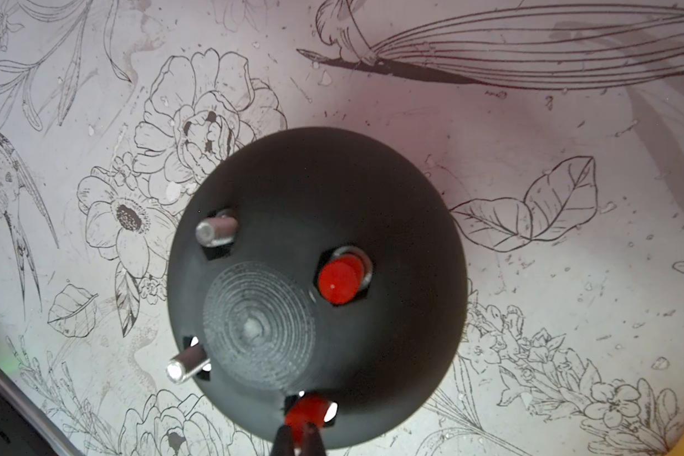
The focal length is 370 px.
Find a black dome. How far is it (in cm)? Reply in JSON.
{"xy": [377, 196], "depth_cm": 11.2}
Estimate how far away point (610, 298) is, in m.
0.18
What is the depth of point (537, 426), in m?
0.19
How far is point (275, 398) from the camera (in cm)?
10.7
